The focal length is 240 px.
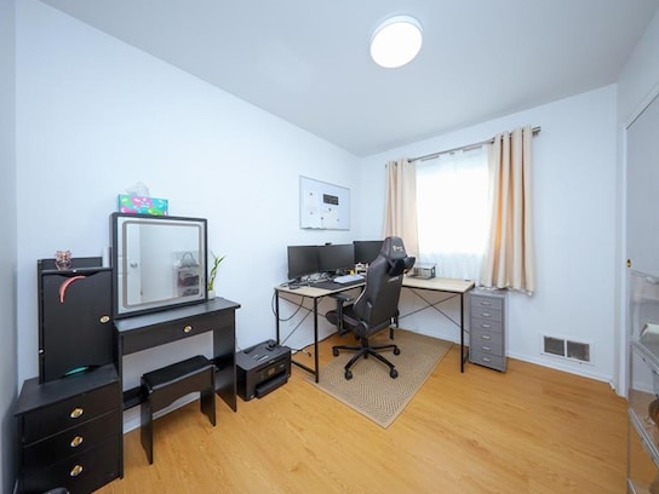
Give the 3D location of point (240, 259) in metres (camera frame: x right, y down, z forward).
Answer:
(-0.79, 0.11, 2.22)

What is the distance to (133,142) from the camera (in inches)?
66.1

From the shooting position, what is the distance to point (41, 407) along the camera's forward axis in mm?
1158

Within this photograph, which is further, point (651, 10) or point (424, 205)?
point (424, 205)

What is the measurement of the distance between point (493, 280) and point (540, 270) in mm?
420

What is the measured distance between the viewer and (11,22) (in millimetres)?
1291

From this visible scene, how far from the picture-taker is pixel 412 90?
76.8 inches

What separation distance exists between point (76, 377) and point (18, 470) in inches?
14.1

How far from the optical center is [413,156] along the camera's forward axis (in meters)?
2.97

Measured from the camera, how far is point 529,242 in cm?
213

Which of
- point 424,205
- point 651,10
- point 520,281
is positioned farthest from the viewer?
point 424,205

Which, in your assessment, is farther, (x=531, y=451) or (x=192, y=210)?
(x=192, y=210)

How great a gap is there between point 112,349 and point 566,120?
3883 millimetres

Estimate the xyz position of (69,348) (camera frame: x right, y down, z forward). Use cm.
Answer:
(-135, 53, 136)

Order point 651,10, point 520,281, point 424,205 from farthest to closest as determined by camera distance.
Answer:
point 424,205, point 520,281, point 651,10

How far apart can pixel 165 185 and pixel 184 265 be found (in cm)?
59

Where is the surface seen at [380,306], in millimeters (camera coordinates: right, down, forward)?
(475, 527, 2054)

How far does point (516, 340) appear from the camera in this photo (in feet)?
7.59

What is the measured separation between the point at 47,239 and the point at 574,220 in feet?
12.6

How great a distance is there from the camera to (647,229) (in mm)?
1331

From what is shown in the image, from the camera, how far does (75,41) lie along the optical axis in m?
1.49

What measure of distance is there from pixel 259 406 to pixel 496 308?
2.22 meters

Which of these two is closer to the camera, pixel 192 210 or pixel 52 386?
pixel 52 386
